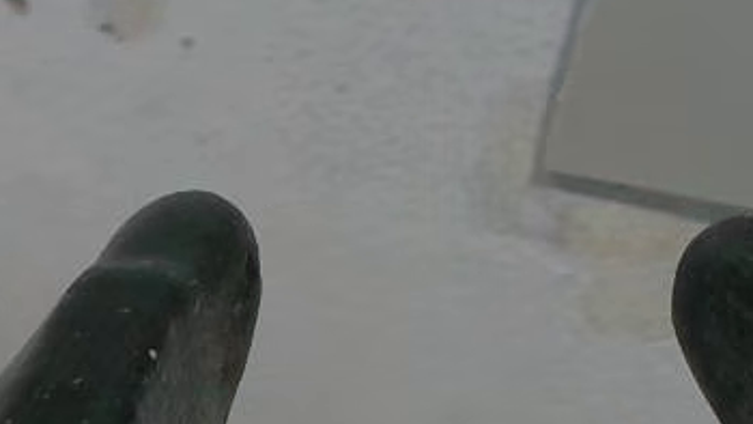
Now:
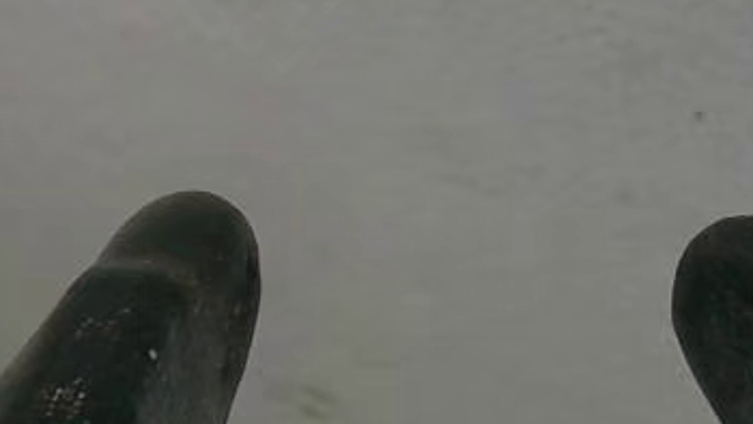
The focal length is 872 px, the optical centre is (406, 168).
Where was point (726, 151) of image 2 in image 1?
[236, 163]
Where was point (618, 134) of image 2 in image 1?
[159, 162]
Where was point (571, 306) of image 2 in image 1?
hidden
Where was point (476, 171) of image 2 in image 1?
[70, 208]
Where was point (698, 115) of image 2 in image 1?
[208, 138]
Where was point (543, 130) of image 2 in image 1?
[107, 168]
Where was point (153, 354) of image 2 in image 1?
on the gripper
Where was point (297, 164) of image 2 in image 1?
out of view
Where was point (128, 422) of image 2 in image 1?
on the gripper
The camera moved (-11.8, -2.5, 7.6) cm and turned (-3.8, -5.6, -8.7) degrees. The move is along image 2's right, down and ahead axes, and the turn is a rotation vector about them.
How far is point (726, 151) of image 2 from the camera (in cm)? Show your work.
Same point in image 1: (236, 163)
Lens distortion: small
Corrected for the turn = (236, 163) rotated by (3.8, 5.6, 8.7) degrees = (329, 87)
Shift in x = 329 − 726 = -397 px
Pixels from centre = 329 − 406 = -77 px
Depth = (focal length × move right − pixels from centre × move ahead) ÷ shift = (872 × (-11.8) − (-77) × 7.6) ÷ (-397) = (-10289.6 − (-585.2)) ÷ (-397) = -9704.4 ÷ (-397) = 24.4 cm
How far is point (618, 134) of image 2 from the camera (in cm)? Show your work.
Same point in image 1: (159, 162)
Lens distortion: small
Corrected for the turn = (159, 162) rotated by (3.8, 5.6, 8.7) degrees = (256, 75)
Shift in x = 256 − 618 = -362 px
Pixels from centre = 256 − 406 = -150 px
Depth = (focal length × move right − pixels from centre × move ahead) ÷ shift = (872 × (-11.8) − (-150) × 7.6) ÷ (-362) = (-10289.6 − (-1140)) ÷ (-362) = -9149.6 ÷ (-362) = 25.3 cm
